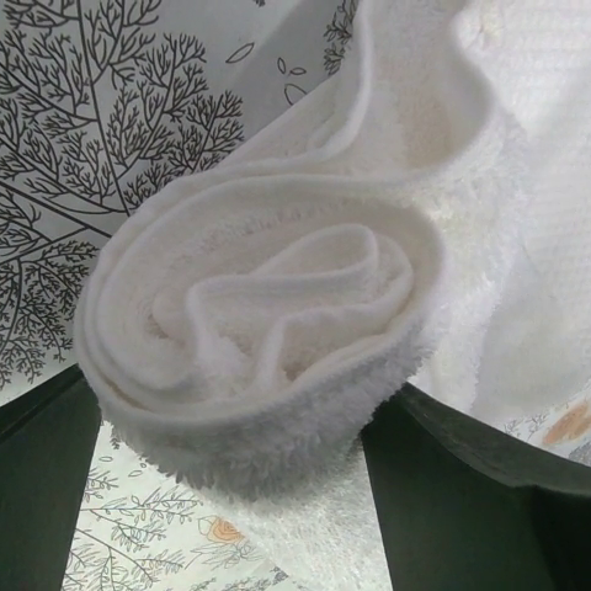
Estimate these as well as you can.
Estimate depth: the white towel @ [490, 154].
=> Estimated at 113 millimetres.
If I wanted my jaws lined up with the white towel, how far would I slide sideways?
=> 57 millimetres to the right, approximately.
